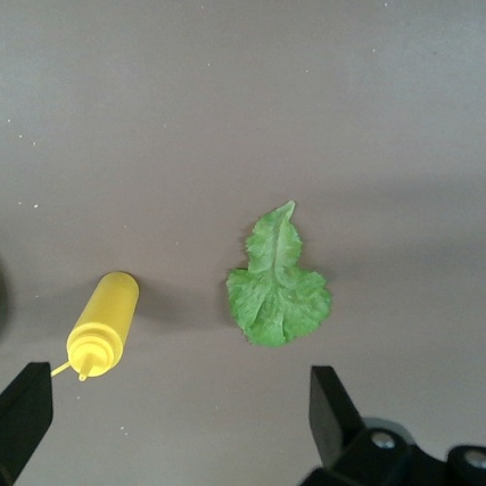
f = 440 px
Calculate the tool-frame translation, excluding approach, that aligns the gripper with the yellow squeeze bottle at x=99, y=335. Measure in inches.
left by 3.3 inches / down by 2.5 inches
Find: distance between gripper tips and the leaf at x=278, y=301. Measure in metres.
0.351 metres
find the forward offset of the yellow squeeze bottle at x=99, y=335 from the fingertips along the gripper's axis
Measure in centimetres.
19.6 centimetres
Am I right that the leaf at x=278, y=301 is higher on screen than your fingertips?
yes
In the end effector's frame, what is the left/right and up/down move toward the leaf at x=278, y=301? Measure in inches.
right by 3.4 inches / down by 3.1 inches
